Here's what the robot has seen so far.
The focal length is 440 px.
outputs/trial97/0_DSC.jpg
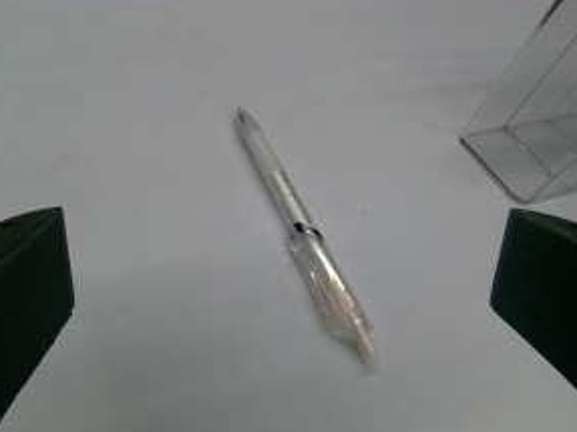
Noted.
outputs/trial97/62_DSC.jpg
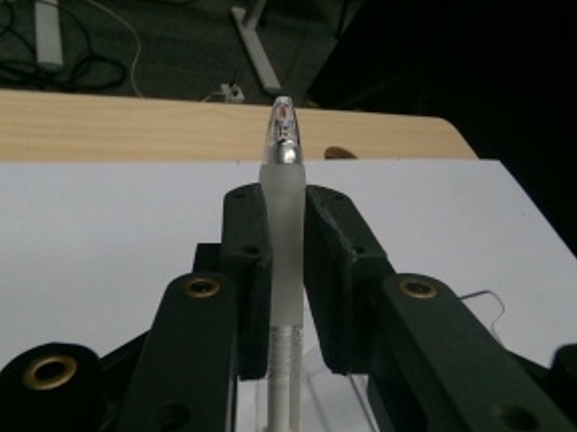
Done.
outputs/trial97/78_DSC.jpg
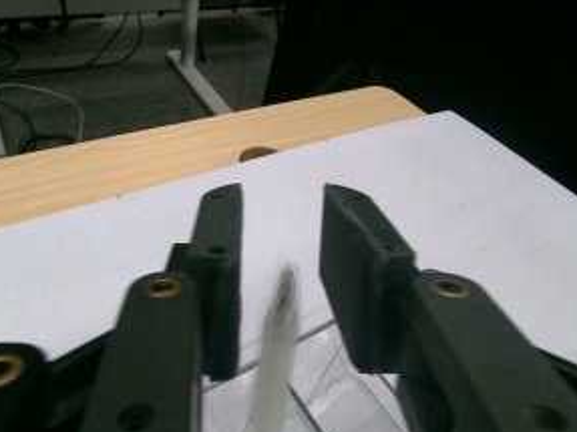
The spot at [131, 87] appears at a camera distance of 153.8 cm.
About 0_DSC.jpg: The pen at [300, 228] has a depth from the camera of 20.1 cm.
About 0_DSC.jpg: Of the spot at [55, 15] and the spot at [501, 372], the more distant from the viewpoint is the spot at [55, 15].
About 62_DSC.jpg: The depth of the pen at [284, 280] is 10.1 cm.
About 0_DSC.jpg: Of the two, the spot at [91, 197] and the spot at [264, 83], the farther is the spot at [264, 83].
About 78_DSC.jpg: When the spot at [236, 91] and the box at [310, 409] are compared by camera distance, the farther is the spot at [236, 91].
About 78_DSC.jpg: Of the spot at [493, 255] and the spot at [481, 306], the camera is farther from the spot at [493, 255].
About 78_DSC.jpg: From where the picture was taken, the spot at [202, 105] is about 154.8 cm away.
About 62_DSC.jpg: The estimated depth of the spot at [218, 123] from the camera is 44.4 cm.
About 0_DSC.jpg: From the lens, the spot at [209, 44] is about 28.9 cm away.
